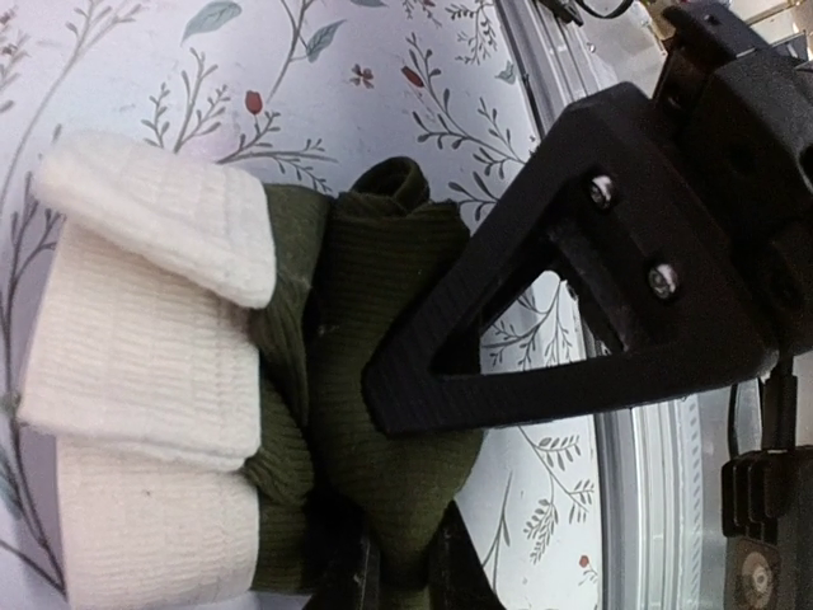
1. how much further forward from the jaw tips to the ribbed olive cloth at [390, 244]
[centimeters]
2.1
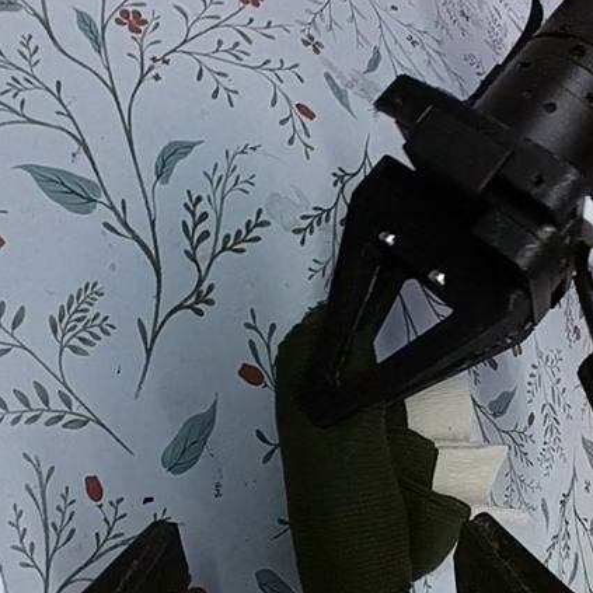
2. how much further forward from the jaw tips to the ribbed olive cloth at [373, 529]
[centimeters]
3.7
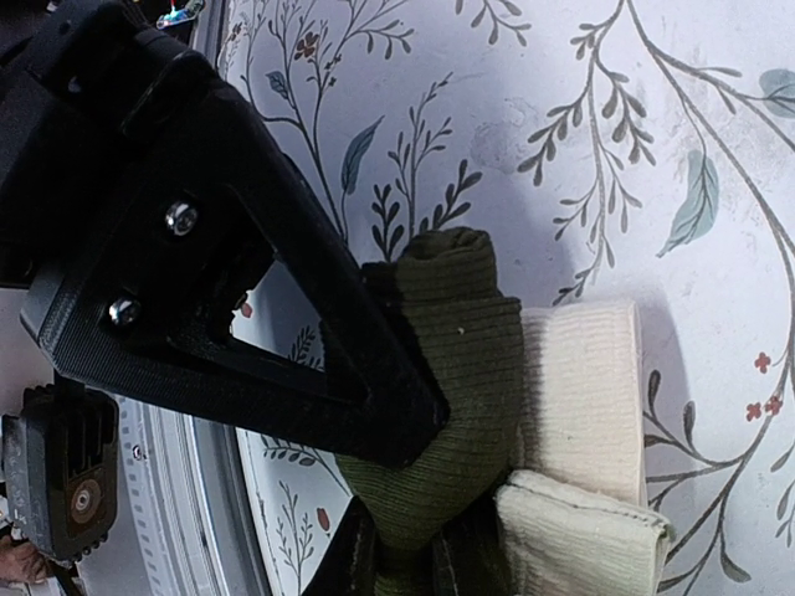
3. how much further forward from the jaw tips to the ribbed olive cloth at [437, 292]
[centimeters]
1.1
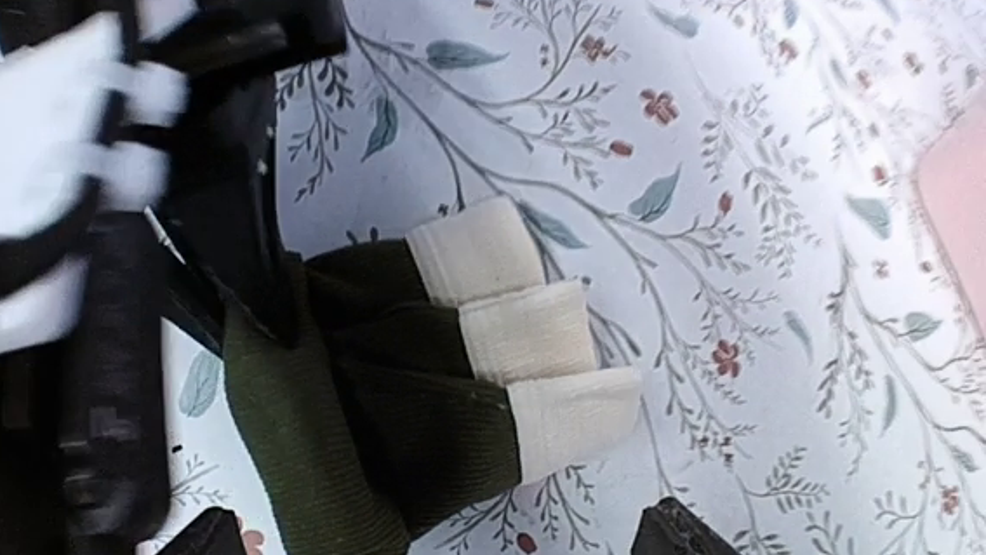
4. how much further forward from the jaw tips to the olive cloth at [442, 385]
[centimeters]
6.3
